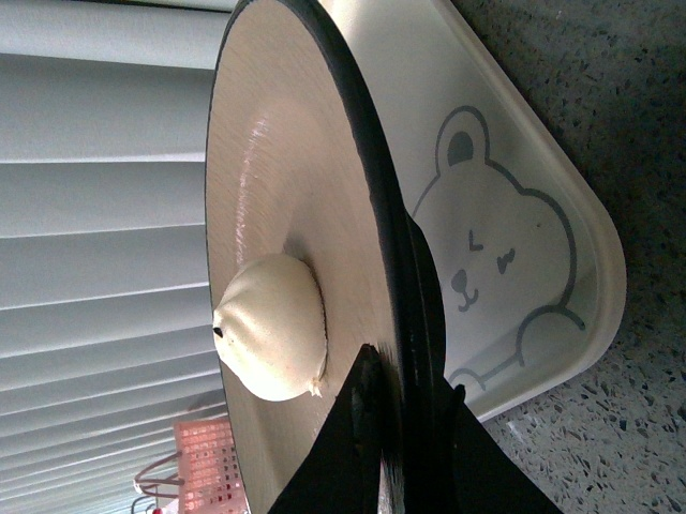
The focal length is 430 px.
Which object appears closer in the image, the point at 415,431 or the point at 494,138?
the point at 415,431

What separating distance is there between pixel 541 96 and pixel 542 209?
35 mm

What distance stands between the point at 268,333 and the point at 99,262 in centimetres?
52.2

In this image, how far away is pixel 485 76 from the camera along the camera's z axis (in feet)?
0.469

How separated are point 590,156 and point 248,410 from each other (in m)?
0.202

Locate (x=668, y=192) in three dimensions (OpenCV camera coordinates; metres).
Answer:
(0.076, -0.016, 0.099)

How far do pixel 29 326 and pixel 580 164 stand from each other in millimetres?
748

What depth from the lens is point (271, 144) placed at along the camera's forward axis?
17.6 centimetres

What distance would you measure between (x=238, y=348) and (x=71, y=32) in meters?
0.311

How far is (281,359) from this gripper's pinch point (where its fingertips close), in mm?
59

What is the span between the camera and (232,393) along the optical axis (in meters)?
0.250

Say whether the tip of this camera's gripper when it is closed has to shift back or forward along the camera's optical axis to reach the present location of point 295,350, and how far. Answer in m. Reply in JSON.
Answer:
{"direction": "forward", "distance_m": 0.051}

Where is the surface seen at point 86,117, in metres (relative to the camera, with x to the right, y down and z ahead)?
(-0.232, -0.131, 0.382)

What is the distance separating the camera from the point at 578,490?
0.425 ft

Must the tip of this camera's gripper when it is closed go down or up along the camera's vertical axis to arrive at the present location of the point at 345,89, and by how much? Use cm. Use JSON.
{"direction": "up", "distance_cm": 5.3}

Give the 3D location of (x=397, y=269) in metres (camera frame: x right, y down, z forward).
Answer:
(0.009, 0.001, 0.068)

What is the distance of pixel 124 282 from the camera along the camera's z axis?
59.7 centimetres

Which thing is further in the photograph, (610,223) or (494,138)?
(494,138)

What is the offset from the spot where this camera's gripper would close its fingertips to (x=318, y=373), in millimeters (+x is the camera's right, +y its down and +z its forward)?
(-17, 19, 60)

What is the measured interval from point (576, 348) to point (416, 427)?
0.234 feet

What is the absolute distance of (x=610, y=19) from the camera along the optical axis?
0.358ft

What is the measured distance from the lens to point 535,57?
0.436ft

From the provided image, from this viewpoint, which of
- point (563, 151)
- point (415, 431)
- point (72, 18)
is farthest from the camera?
point (72, 18)

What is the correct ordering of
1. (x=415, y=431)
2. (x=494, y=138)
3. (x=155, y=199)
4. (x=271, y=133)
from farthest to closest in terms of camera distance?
(x=155, y=199), (x=271, y=133), (x=494, y=138), (x=415, y=431)

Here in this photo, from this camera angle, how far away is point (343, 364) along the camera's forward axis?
14.5 cm

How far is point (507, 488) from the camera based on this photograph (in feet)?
0.198

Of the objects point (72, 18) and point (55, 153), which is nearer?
point (72, 18)
